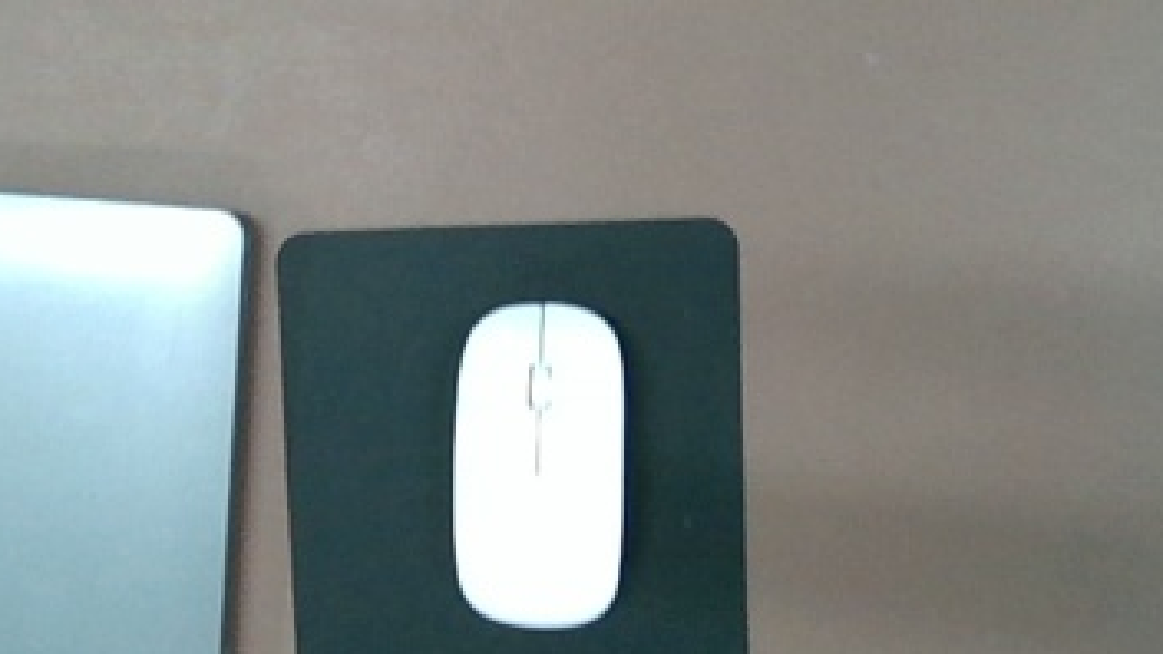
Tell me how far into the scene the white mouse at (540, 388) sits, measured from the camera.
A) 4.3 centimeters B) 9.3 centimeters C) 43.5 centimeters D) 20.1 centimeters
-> C
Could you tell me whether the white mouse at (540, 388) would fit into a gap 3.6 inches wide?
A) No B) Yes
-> B
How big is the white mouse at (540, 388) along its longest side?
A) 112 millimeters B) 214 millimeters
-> A
